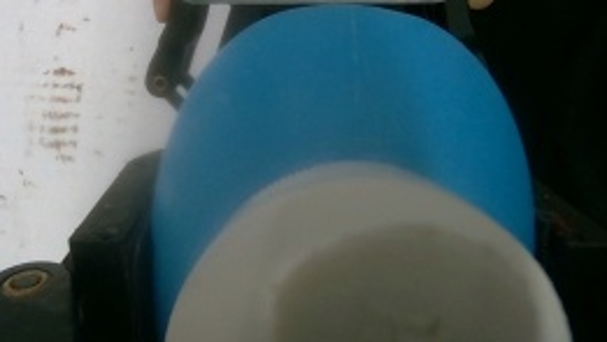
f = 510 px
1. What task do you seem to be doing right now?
I may be handling a rounded blue object and a whitish one, but the exact task isn't clear from this view.
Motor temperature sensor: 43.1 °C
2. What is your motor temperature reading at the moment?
My motor temperature reads 43.1 °C.
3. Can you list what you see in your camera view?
I see a rounded blue object, a blurry whitish rounded object in front of it, black mechanical parts at the sides, and a white surface with brownish marks.
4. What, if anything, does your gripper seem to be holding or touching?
Possibly a smooth, rounded blue object
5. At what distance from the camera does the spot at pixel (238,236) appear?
Close to 6.2 centimeters.
